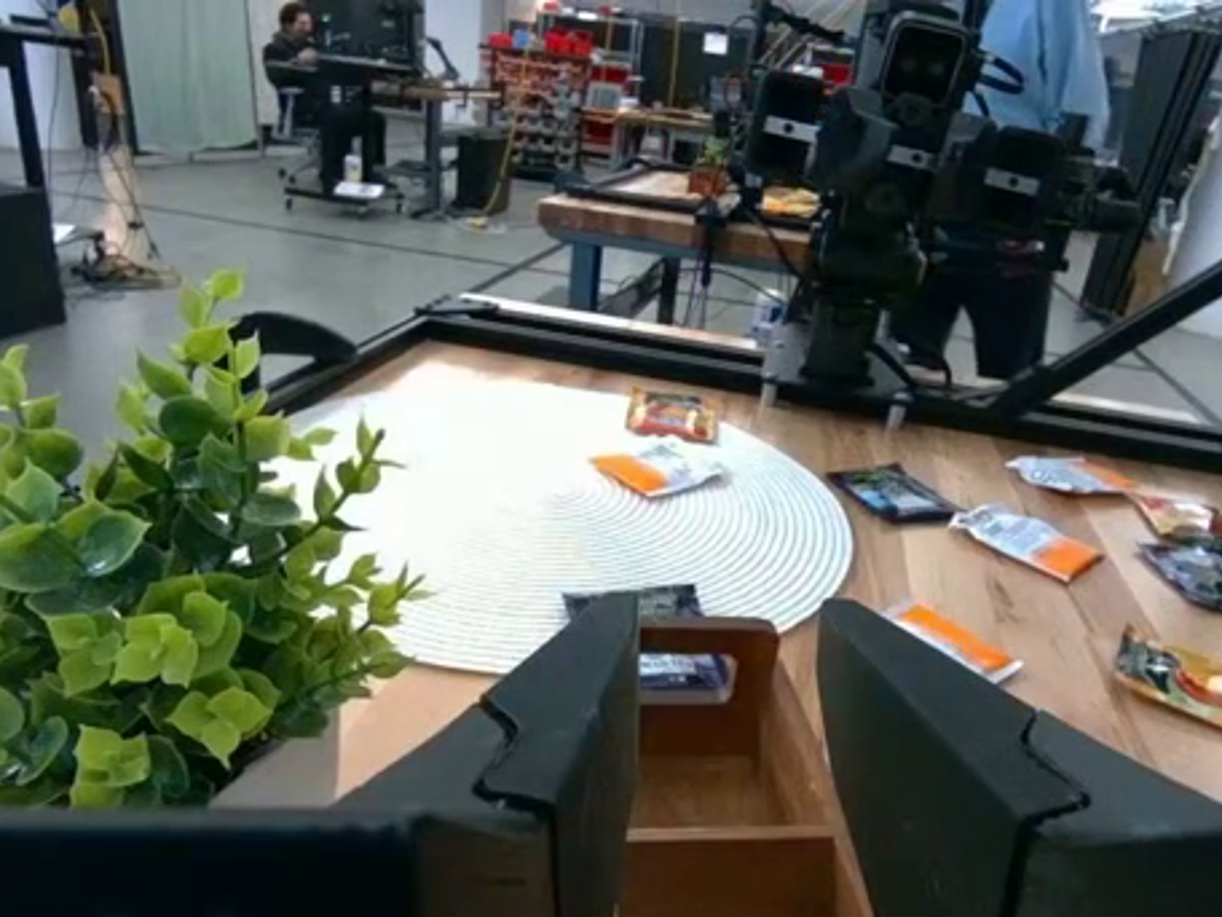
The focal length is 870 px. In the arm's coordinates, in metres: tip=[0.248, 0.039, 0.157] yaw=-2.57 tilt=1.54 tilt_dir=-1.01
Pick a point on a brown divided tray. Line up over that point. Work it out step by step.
Brown divided tray: at (743, 894)
Going straight down, the gripper lands: below the image
Gap right in the image ≈ 0.029 m
Gap up in the image ≈ 0.103 m
Image right, in the arm's axes = (cos(yaw), sin(yaw)) = (cos(-2.57), sin(-2.57)) = (-0.841, -0.541)
Image up, in the arm's axes = (-sin(yaw), cos(yaw)) = (0.541, -0.841)
Move = gap right · image right + gap up · image up = 0.029 · (-0.841, -0.541) + 0.103 · (0.541, -0.841) = (0.031, -0.102) m
Goal = tip + move = (0.248, 0.039) + (0.031, -0.102) = (0.279, -0.063) m
Length of the move = √(0.031² + (-0.102)²) = 0.107 m
Already lined up (within 0.02 m)? 0.107 ≥ 0.02, so no
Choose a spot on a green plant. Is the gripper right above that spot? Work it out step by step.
Green plant: at (135, 599)
Going straight down, the gripper lands: below the image
Gap right in the image ≈ -0.121 m
Gap up in the image ≈ 0.069 m
Image right, in the arm's axes = (cos(yaw), sin(yaw)) = (cos(-2.57), sin(-2.57)) = (-0.841, -0.541)
Image up, in the arm's axes = (-sin(yaw), cos(yaw)) = (0.541, -0.841)
Move = gap right · image right + gap up · image up = -0.121 · (-0.841, -0.541) + 0.069 · (0.541, -0.841) = (0.139, 0.007) m
Goal = tip + move = (0.248, 0.039) + (0.139, 0.007) = (0.387, 0.046) m
Length of the move = √(0.139² + 0.007²) = 0.139 m
Lined up (within 0.02 m)? 0.139 ≥ 0.02, so no
